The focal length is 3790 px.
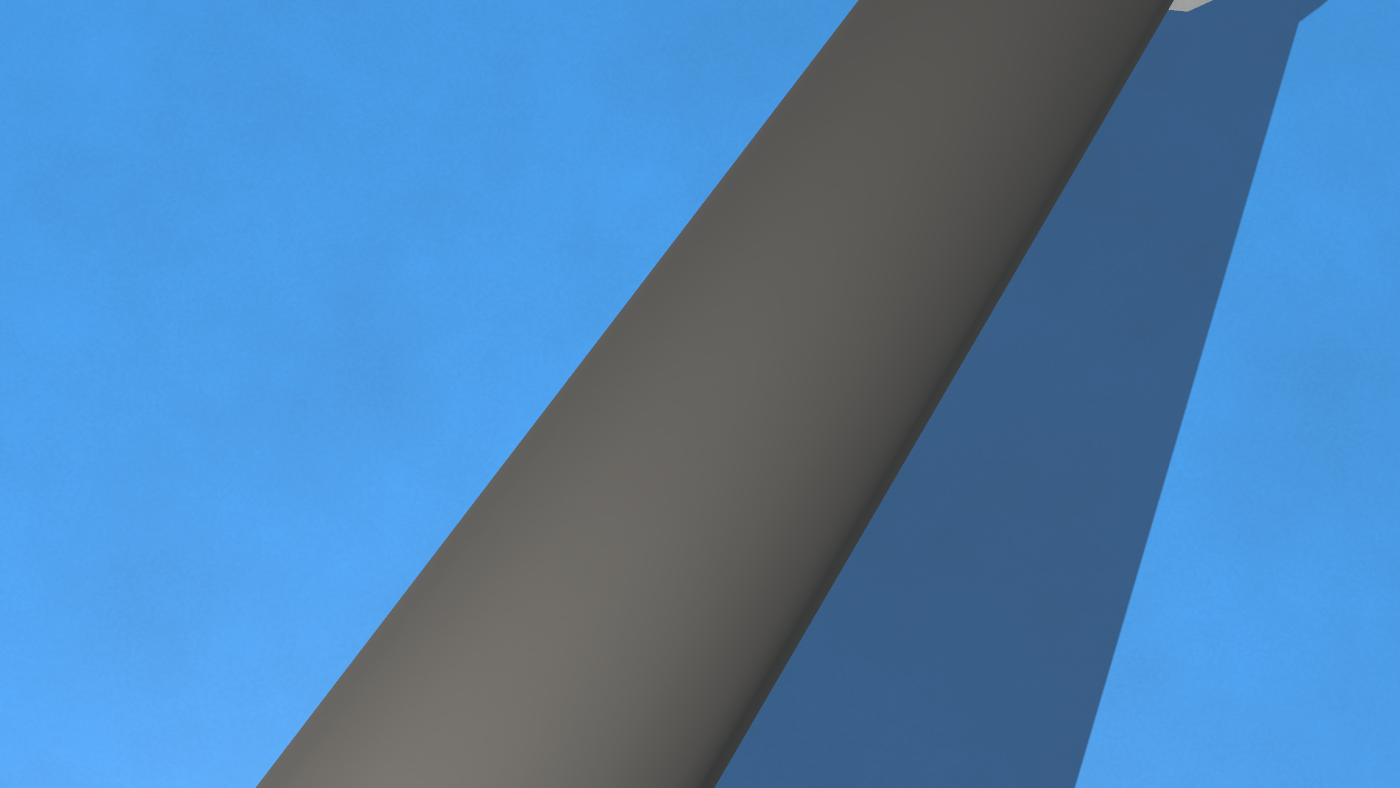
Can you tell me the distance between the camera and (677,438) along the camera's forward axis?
44.8cm

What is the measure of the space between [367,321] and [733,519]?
33.3 centimetres

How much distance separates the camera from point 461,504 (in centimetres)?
75.1

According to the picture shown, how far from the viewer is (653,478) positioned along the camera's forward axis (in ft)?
1.444

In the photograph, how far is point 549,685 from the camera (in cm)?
40.4

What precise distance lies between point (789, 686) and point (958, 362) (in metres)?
0.231

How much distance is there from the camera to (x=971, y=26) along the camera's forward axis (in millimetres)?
554

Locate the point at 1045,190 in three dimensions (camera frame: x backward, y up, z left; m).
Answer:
(-0.550, 0.030, -0.050)

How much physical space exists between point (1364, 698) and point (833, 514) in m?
0.300

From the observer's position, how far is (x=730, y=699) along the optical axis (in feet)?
1.409

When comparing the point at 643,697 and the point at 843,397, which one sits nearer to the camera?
the point at 643,697

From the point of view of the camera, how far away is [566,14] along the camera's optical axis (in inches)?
31.31

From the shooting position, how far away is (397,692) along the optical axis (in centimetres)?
40.1

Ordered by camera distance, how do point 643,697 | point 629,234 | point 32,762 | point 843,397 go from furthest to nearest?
point 629,234
point 32,762
point 843,397
point 643,697

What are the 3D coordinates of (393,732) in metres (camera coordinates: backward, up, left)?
(-0.394, -0.035, 0.032)

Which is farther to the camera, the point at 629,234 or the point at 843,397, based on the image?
the point at 629,234

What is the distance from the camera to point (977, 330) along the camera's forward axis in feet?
1.713

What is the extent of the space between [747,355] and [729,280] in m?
0.018

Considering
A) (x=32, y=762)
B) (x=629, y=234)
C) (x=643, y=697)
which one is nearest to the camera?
(x=643, y=697)

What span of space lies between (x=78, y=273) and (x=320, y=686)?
10.3 centimetres

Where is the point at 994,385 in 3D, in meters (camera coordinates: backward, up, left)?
(-0.762, 0.002, -0.059)

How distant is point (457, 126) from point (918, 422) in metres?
0.304

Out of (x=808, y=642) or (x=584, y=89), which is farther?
(x=584, y=89)
